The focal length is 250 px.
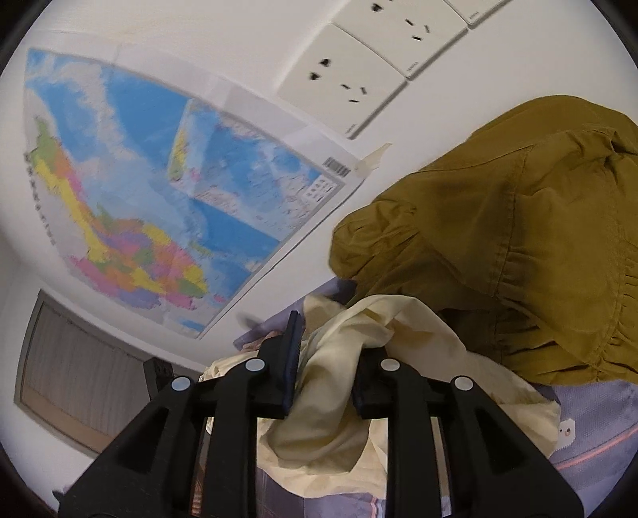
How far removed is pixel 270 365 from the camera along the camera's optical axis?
0.269ft

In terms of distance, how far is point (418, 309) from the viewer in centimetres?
10.5

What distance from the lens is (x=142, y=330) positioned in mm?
1015

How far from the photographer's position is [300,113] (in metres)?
0.193

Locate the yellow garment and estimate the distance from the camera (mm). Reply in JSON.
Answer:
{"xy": [359, 339], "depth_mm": 89}

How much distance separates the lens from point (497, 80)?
12.9 centimetres

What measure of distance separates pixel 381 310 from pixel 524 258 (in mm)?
104

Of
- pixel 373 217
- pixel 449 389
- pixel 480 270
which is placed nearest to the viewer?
pixel 449 389

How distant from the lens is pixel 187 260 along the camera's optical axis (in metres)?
0.402

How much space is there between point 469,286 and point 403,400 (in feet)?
0.402

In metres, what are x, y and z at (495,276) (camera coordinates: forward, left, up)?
(0.131, -0.112, -0.012)

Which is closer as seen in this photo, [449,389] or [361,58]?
[449,389]

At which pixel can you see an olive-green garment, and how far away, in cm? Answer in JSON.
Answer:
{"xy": [518, 247], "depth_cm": 11.9}

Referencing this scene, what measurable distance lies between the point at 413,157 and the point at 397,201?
48 millimetres

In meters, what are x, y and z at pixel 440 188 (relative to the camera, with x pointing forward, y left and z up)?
(0.179, -0.096, 0.056)

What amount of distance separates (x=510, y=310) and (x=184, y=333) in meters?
1.025

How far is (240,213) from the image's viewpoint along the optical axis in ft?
0.986

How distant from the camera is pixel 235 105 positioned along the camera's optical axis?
18.6 cm

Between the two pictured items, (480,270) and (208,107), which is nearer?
(480,270)
